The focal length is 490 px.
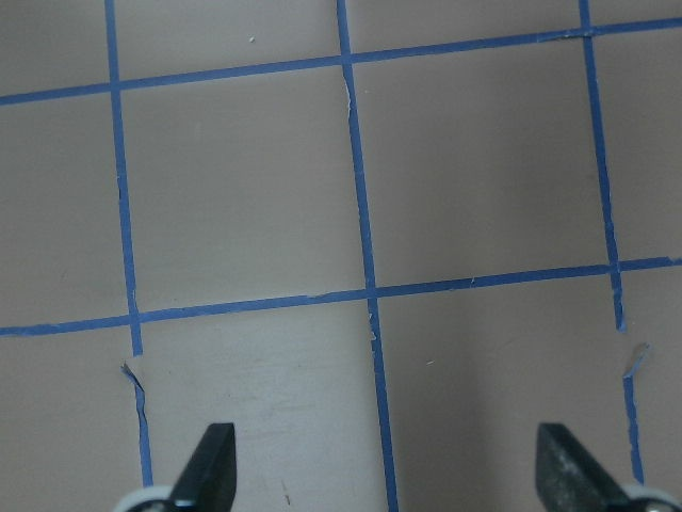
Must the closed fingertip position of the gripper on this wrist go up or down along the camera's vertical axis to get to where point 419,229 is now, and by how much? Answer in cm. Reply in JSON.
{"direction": "up", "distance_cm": 8.4}

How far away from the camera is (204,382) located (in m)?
0.491

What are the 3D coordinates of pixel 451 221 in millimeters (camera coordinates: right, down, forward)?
(105, -34, 490)

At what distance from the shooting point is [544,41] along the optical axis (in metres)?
0.493

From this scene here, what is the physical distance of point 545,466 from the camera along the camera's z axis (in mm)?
139

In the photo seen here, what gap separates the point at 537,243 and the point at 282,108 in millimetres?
288

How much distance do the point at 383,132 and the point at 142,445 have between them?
15.52 inches

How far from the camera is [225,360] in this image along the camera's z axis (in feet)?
1.613

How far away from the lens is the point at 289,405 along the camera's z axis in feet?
1.602

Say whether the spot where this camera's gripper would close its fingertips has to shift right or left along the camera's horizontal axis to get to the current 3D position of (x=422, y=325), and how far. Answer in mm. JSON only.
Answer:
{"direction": "right", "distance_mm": 64}

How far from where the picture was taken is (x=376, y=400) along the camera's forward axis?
1.597 ft

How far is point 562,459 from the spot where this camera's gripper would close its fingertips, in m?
0.055

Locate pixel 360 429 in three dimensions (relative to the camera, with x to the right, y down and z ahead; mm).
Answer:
(15, 172, 486)

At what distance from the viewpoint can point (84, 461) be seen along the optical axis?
0.492 metres

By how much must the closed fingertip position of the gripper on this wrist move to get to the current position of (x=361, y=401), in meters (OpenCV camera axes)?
(0.004, 0.086, 0.326)

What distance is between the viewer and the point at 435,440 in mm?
484

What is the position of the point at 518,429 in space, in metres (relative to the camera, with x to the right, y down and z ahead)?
(0.169, 0.171, 0.483)

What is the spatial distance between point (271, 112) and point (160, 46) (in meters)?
0.134

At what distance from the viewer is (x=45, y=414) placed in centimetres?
49.4

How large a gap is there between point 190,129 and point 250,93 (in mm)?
72

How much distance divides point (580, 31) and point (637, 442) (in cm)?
41.0

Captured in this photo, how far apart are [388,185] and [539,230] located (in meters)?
0.157
